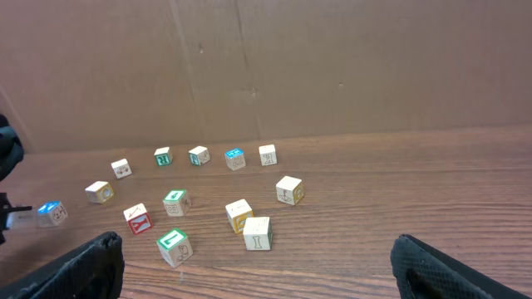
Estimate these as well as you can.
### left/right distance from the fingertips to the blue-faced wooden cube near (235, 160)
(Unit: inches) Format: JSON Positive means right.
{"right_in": -2.3}

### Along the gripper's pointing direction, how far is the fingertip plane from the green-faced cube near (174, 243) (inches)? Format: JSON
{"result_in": 7.0}

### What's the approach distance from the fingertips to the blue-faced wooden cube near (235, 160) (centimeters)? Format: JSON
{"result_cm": 39.8}

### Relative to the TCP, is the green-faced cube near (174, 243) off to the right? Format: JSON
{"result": false}

